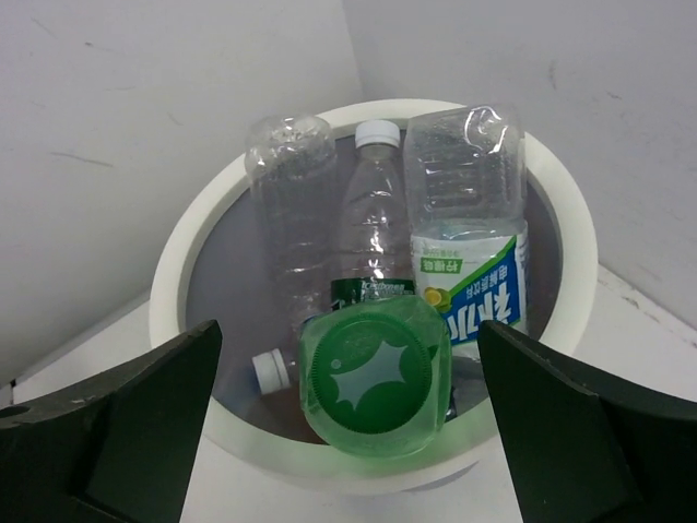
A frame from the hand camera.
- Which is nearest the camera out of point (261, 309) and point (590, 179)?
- The closer one is point (261, 309).
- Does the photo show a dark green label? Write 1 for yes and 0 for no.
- 1
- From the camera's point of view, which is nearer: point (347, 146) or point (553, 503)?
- Point (553, 503), I think.
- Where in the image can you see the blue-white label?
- (472, 261)
